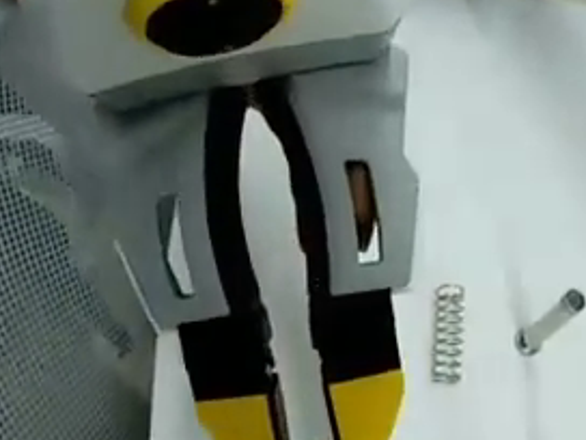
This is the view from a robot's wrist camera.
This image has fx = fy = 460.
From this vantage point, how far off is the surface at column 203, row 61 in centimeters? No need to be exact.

9 centimetres

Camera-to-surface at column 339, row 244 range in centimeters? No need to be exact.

12 centimetres

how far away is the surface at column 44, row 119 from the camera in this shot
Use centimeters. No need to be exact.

23 centimetres

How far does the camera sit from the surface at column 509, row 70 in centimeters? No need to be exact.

36 centimetres

